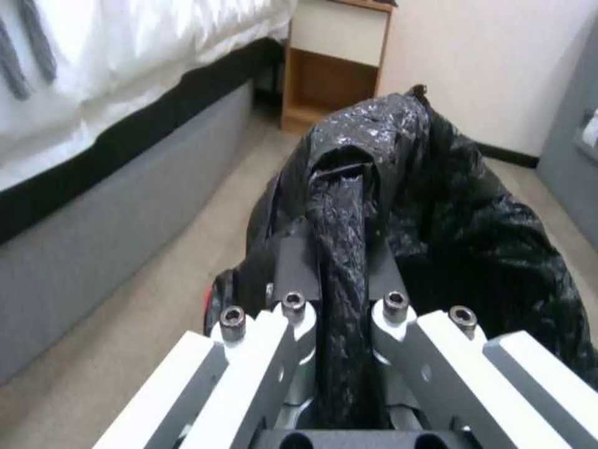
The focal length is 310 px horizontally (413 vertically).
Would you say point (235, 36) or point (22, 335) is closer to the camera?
point (22, 335)

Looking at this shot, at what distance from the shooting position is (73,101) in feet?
1.227

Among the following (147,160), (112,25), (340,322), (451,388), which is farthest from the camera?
(147,160)

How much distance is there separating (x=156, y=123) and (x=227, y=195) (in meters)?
0.328

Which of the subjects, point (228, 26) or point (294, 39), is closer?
point (228, 26)

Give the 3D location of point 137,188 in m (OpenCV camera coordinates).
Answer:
(-0.329, -0.058, 0.614)

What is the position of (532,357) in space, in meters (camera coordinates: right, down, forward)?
(0.054, 0.023, 0.070)

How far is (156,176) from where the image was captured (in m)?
0.658

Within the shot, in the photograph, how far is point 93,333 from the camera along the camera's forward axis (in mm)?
552

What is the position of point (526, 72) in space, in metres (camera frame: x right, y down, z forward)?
(1.027, -0.524, 1.368)

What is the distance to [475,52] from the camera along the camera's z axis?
1389 mm

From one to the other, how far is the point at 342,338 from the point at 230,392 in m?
0.038

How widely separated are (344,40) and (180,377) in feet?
4.214

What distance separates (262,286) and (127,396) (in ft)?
1.542

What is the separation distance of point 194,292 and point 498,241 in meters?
0.579

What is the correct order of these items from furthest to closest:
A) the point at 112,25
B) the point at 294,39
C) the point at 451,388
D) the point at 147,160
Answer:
1. the point at 294,39
2. the point at 147,160
3. the point at 112,25
4. the point at 451,388

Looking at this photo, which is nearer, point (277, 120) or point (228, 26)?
point (228, 26)

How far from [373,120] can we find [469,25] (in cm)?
157.6

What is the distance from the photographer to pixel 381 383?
0.093m

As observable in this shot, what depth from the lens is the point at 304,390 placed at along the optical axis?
93mm

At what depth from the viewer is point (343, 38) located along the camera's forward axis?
1199 millimetres

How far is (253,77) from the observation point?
1176 millimetres

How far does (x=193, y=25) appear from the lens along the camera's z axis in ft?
2.031
